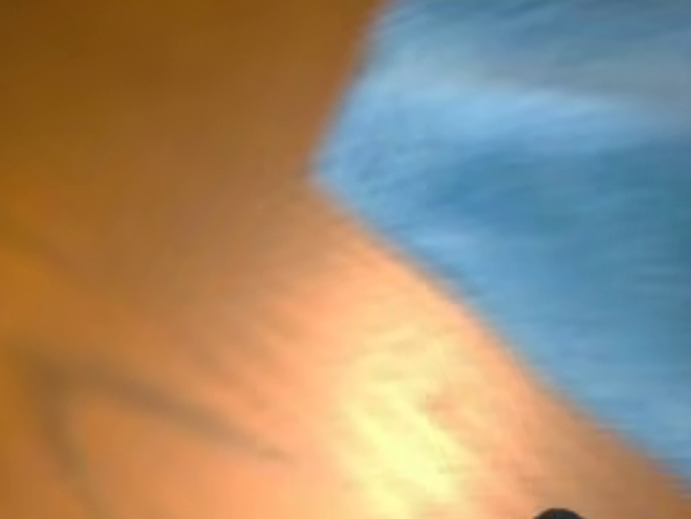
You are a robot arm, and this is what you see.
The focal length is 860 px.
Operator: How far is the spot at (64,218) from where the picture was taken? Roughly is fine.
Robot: 24 centimetres
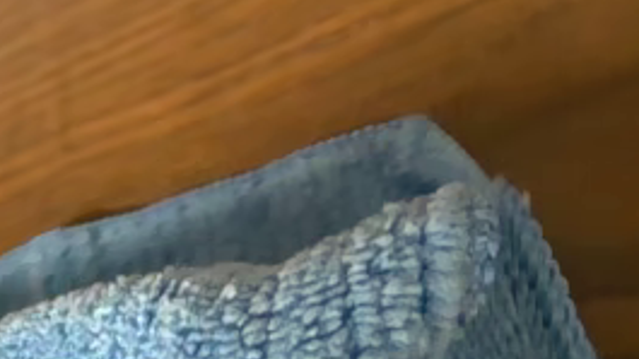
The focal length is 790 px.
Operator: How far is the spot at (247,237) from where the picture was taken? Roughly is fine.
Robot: 18 centimetres
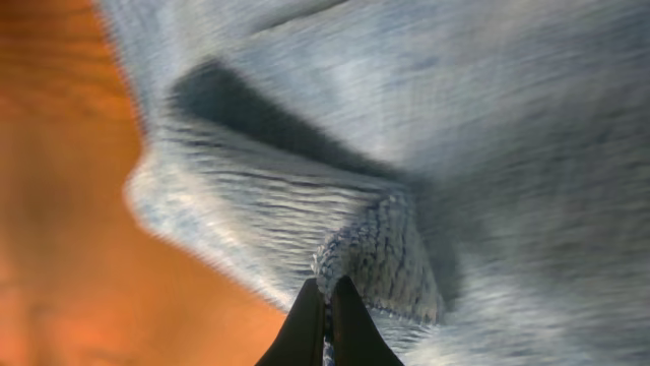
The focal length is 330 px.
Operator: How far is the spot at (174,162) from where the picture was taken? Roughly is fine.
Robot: 16 centimetres
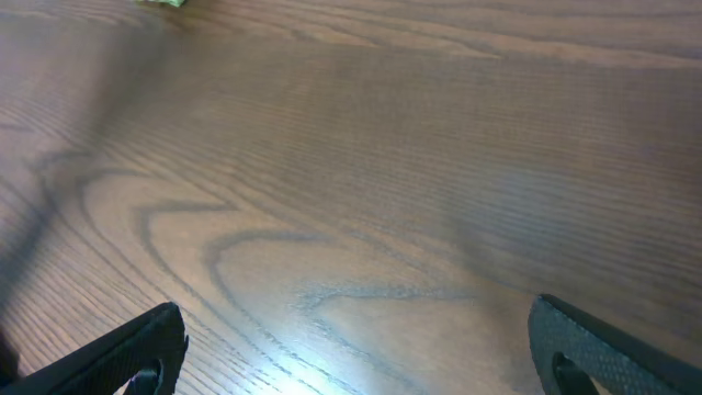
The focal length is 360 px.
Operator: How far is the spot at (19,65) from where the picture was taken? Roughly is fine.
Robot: 54 centimetres
